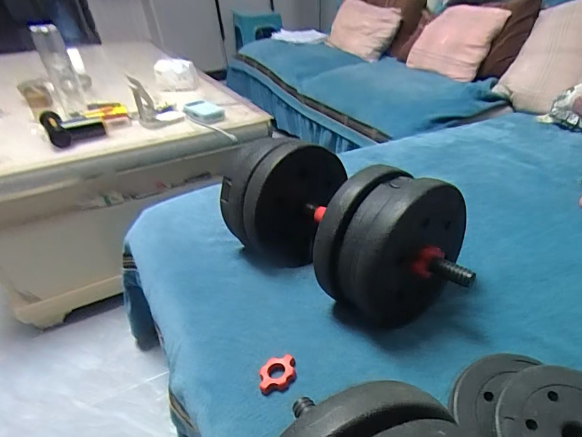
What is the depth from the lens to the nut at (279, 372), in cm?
52.2
